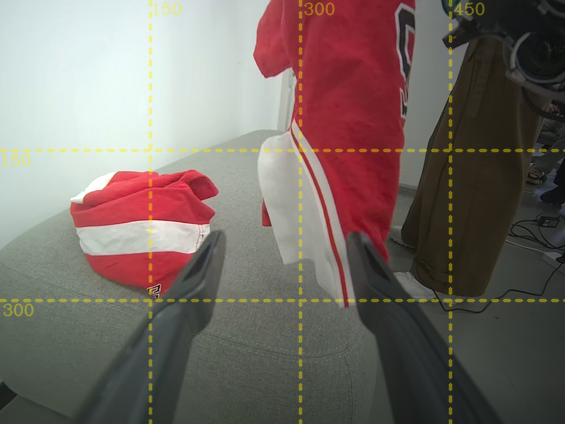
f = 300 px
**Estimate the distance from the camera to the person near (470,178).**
Judging by eye, the person near (470,178) is 0.686m from the camera.

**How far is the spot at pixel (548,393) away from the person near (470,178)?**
distance from the spot at pixel (548,393) to the person near (470,178) is roughly 0.574m

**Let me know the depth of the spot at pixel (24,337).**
The camera sees the spot at pixel (24,337) at a depth of 0.366m.

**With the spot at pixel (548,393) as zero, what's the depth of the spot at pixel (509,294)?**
The range offset of the spot at pixel (509,294) beyond the spot at pixel (548,393) is 0.370m.

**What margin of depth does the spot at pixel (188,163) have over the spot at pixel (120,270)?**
The spot at pixel (188,163) sits deeper in the scene than the spot at pixel (120,270), by 0.456m.

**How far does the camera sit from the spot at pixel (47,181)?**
From where the picture was taken, the spot at pixel (47,181) is about 0.520m away.

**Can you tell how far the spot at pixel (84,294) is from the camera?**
Looking through the camera, the spot at pixel (84,294) is about 0.349m away.

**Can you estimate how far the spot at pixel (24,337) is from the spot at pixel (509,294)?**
The straight-line distance between the spot at pixel (509,294) and the spot at pixel (24,337) is 1.358m.

